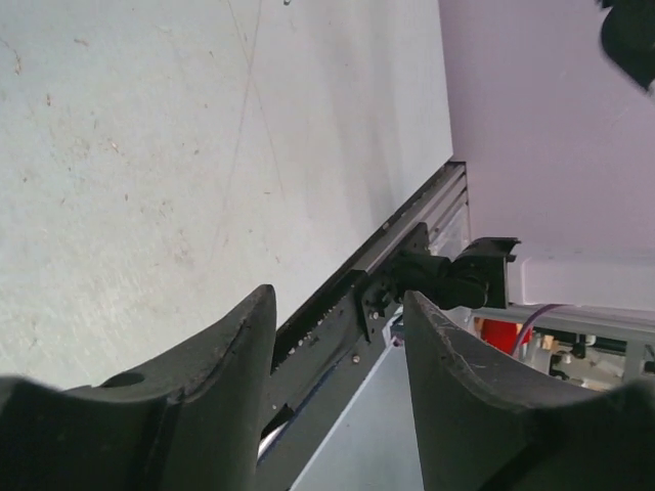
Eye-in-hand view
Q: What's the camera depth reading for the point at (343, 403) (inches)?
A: 19.0 inches
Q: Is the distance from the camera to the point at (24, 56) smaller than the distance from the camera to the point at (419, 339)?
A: no
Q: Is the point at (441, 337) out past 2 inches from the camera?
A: yes
